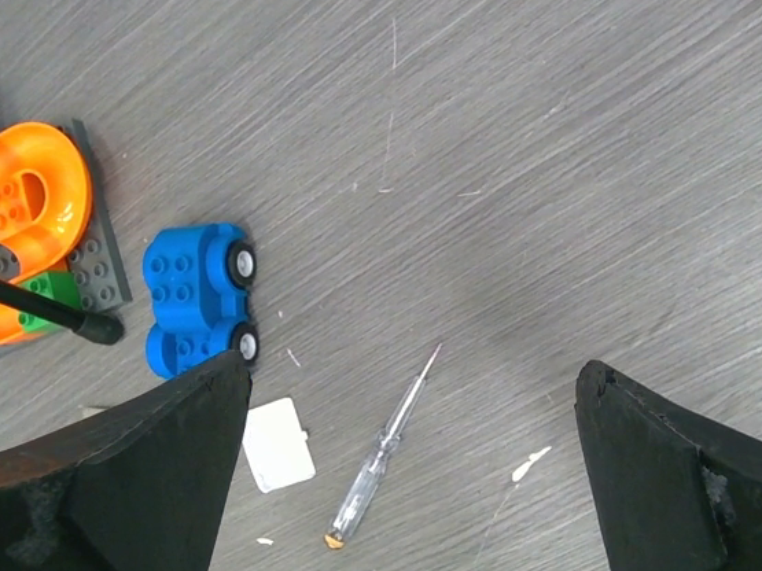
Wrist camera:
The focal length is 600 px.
Input: How far is the blue toy car located at (201, 255) beyond where the jaws currently end, along the gripper axis?
Output: ~0.147 m
Input: Say whether the arm needs to shift left or right to align with the blue toy car located at (201, 255).
Output: Left
